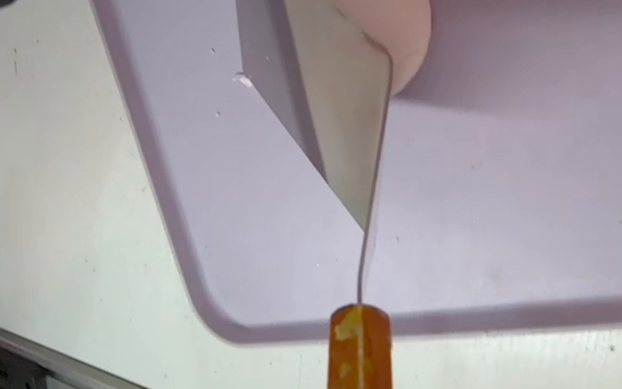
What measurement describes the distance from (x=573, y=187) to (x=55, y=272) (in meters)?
0.378

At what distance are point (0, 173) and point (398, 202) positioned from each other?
330 millimetres

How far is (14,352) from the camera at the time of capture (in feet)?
1.625

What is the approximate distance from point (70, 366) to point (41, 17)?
0.251 meters

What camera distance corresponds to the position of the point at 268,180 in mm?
303

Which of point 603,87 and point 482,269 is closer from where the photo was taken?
point 603,87

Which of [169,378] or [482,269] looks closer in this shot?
[482,269]

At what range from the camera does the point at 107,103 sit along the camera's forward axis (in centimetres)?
35.8

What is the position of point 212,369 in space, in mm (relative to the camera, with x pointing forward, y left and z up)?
(364, 63, -109)

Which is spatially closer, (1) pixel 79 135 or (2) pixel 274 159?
(2) pixel 274 159

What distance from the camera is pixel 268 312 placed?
0.325 m

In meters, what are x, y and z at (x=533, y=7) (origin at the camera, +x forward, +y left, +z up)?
(0.211, -0.090, 0.070)

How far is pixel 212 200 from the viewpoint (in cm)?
32.9

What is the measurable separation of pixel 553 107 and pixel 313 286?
0.155 metres

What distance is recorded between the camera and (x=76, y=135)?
382 millimetres

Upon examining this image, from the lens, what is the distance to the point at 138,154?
0.354 meters

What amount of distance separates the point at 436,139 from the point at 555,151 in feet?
0.173

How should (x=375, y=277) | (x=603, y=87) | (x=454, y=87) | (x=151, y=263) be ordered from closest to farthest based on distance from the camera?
1. (x=603, y=87)
2. (x=454, y=87)
3. (x=375, y=277)
4. (x=151, y=263)

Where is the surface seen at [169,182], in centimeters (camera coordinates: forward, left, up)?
(34.4, 8.5, 0.6)

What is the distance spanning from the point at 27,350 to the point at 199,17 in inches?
13.04

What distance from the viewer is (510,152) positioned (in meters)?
0.227

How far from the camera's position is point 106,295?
408 millimetres

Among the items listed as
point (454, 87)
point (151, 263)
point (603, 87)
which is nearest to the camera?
point (603, 87)
